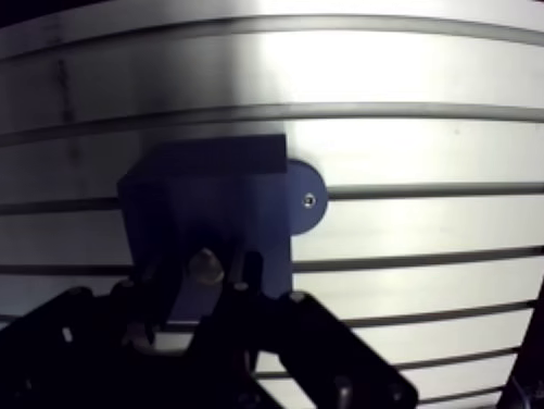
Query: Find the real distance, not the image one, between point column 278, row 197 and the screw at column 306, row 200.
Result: 68 millimetres.
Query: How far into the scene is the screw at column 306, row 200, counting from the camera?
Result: 236 millimetres.
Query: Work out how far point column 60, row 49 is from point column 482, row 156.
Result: 269 millimetres.
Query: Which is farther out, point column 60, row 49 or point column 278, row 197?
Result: Point column 60, row 49.
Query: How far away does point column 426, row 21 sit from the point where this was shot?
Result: 212 millimetres.
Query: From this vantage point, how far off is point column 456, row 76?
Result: 217 millimetres.
